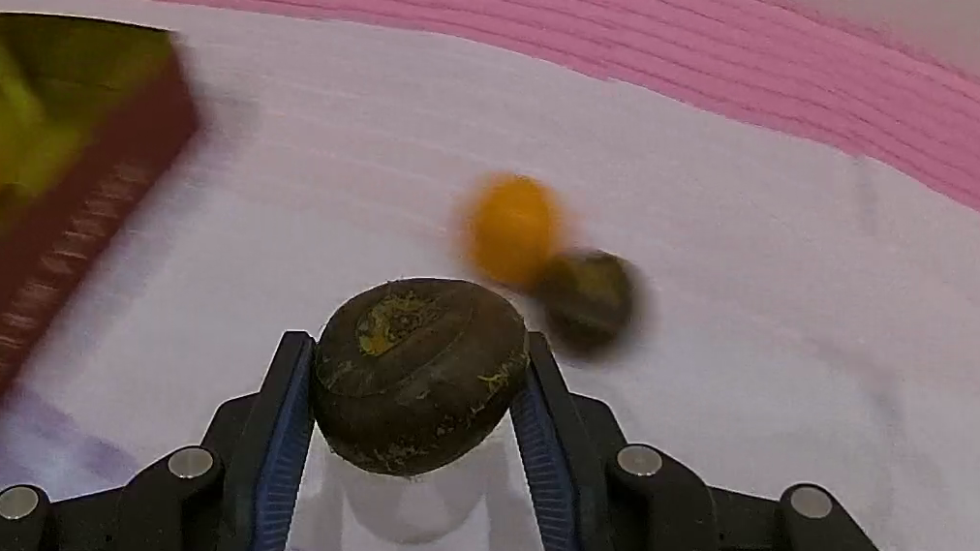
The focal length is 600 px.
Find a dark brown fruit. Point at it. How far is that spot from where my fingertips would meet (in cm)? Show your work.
Where the fingertips would meet: at (417, 359), depth ≈ 12.9 cm
Dark brown fruit: at (417, 362), depth ≈ 9.8 cm
Ahead = object depth − fingertip depth = 9.8 − 12.9 = -3.1 cm
Right of the fingertips ≈ 0.0 cm
Down from the fingertips ≈ -0.8 cm
Straight-line distance = √(ahead² + right² + down²) = √((-3.1)² + 0.0² + (-0.8)²) = 3.2 cm
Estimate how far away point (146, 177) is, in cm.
23.7
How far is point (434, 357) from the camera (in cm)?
9.8
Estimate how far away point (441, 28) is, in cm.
31.8
